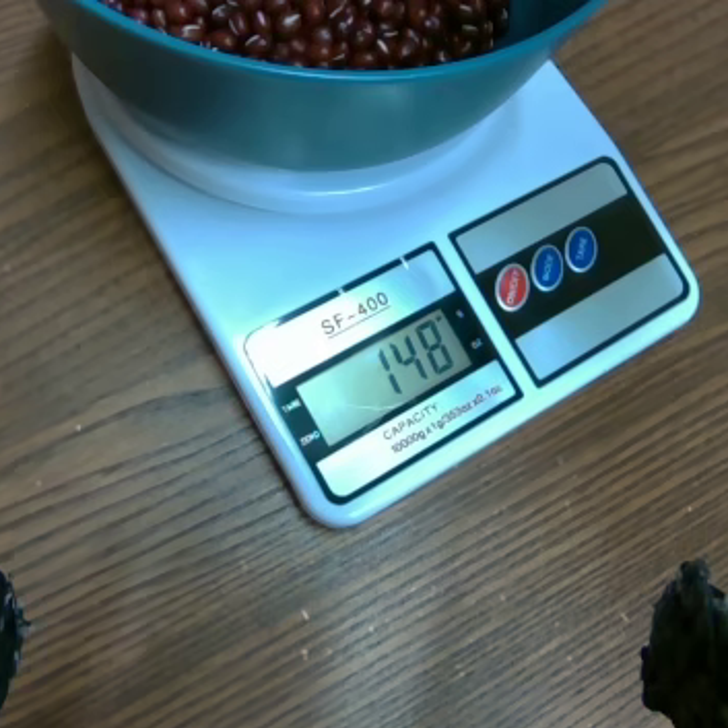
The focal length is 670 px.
- wrist cam up-down from the gripper axis to the blue bowl located at 273,114: up 6 cm
- horizontal and vertical gripper correction for the white scale located at 419,289: right 2 cm / up 0 cm
- sensor-to-white scale located at 419,289 distance: 21 cm
- the blue bowl located at 273,114 lateral side relative to the gripper: left
- estimated depth of the blue bowl located at 273,114: 14 cm
